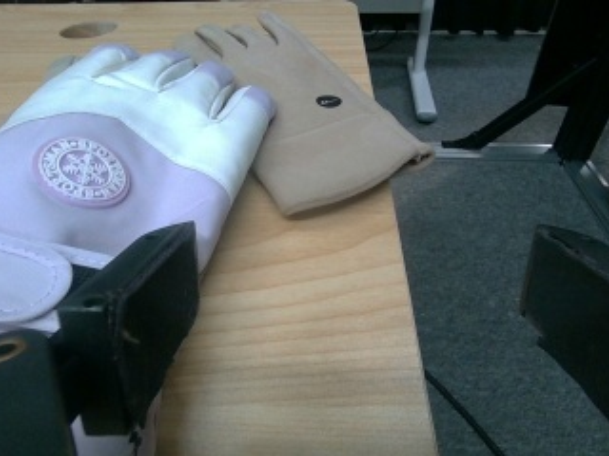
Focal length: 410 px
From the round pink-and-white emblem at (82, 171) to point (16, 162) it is 2.0cm.
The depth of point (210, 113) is 19.3cm.
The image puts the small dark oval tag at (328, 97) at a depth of 23.7cm.
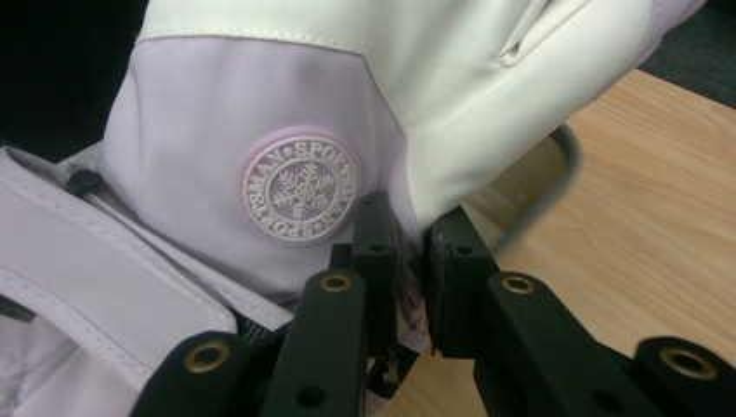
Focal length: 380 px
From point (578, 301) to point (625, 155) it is 13.8cm.
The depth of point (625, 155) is 30.3cm.
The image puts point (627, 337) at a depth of 23.1cm.
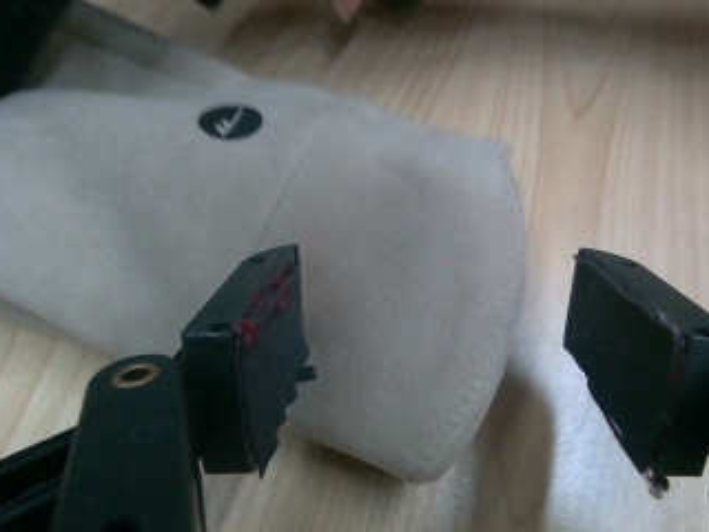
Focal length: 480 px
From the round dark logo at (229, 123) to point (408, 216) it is 6.4cm.
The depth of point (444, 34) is 18.0cm.
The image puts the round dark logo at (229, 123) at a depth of 14.3cm.
